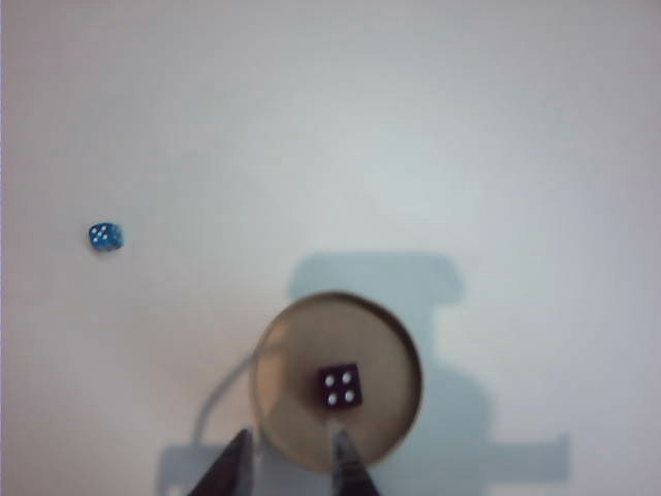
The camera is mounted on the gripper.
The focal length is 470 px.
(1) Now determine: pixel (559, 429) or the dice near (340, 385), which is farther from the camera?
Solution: Pixel (559, 429)
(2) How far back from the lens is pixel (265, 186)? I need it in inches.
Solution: 10.3 inches
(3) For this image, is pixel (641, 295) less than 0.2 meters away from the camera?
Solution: No
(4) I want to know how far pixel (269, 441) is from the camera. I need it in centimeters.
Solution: 22.9 centimeters
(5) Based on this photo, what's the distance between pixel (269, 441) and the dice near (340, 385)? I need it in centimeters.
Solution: 10.8 centimeters
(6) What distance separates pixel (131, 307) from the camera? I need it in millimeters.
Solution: 244 millimeters
